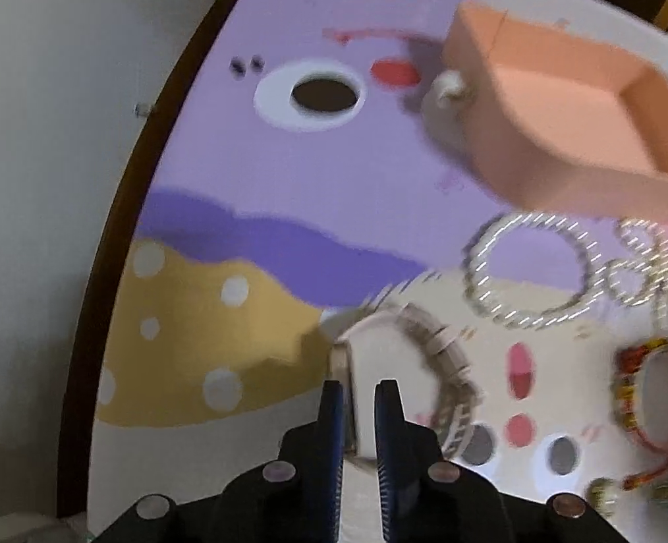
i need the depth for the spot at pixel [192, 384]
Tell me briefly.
158 mm.
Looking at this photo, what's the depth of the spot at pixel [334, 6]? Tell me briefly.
Roughly 270 mm.
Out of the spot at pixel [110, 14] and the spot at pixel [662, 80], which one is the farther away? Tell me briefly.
It would be the spot at pixel [110, 14].
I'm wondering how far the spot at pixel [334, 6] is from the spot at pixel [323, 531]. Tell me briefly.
About 329 mm, straight-line.
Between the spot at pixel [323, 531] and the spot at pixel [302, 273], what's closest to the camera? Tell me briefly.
The spot at pixel [323, 531], by the look of it.
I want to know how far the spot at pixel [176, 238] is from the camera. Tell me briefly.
About 185 mm from the camera.
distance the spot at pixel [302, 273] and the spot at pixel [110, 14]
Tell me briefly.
About 931 mm, straight-line.
